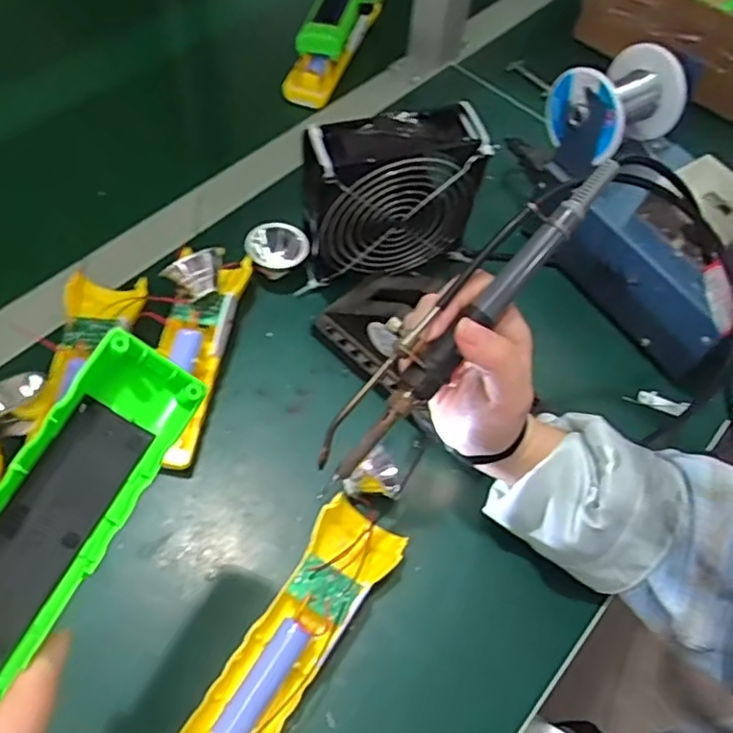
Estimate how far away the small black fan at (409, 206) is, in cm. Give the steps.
Edge pixels: (302, 152), (494, 152)
True size ~ 13.9 cm
Size in pixels = 494 - 302 = 192 px
Focal length ~ 620 px
Depth = focal length * true size / size in pixels = 620 * 13.9 / 192 = 44.9 cm
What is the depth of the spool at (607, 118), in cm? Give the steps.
Edge pixels: (548, 135), (684, 68)
True size ~ 11.1 cm
Size in pixels = sqrt((684 - 548)**2 + (135 - 68)**2) = 152 px
Depth = focal length * true size / size in pixels = 620 * 11.1 / 152 = 45.3 cm
